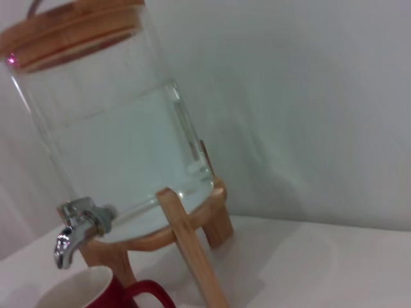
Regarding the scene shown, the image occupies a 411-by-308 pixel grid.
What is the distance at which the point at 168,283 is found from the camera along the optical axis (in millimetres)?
489

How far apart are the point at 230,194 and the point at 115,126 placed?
0.895ft

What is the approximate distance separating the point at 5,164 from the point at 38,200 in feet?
0.588

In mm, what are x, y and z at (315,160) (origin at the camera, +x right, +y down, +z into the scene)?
(125, 5, 457)

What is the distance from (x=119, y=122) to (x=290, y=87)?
0.195m

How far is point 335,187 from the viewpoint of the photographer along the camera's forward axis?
1.501 feet

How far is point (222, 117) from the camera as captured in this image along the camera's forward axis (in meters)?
0.524

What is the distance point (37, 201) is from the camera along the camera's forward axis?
3.946 feet

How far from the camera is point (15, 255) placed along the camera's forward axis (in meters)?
0.795

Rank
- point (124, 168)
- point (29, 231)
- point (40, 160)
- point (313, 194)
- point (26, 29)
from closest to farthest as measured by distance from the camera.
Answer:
point (26, 29), point (124, 168), point (313, 194), point (40, 160), point (29, 231)

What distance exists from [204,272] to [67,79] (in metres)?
0.216

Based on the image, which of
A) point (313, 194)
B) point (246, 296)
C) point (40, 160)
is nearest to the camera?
point (246, 296)

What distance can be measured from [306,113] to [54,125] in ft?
0.864

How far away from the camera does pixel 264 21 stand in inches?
16.48

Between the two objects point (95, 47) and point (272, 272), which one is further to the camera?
point (272, 272)

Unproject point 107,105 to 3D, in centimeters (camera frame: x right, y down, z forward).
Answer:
(-9.2, -4.6, 35.2)

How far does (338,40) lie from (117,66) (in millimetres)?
210

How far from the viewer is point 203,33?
47.9 centimetres

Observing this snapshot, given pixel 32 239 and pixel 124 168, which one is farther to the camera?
pixel 32 239

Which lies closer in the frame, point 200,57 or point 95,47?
point 95,47

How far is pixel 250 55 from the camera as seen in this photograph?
44.9 cm

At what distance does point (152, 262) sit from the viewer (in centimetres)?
55.6

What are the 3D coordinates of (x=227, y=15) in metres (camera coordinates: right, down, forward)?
(0.020, -0.160, 0.446)
